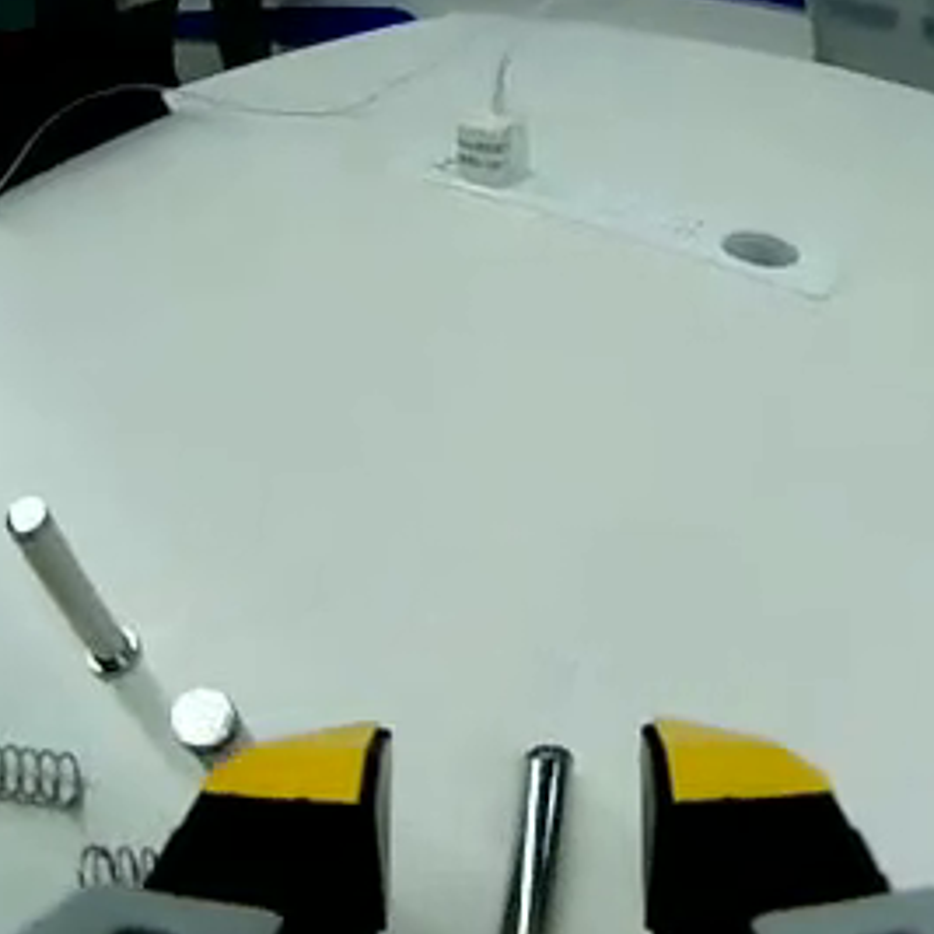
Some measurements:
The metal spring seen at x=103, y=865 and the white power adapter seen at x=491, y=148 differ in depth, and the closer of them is the metal spring.
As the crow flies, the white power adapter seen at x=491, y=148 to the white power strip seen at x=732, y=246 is 151 mm.
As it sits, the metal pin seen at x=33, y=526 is 57 mm tall.
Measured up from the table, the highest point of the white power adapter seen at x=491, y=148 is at 42 mm.
